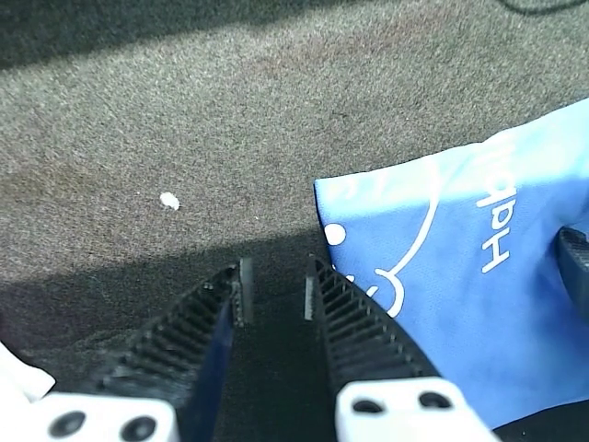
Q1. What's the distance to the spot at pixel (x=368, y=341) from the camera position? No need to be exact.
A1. 10 cm.

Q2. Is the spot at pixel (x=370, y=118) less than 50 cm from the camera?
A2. Yes.

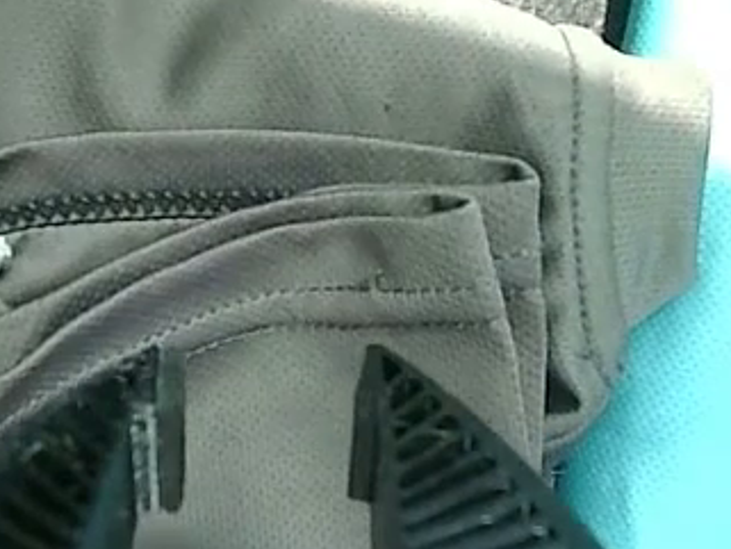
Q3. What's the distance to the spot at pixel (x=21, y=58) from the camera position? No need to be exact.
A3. 17 cm.

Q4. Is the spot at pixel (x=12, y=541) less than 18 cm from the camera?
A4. Yes.

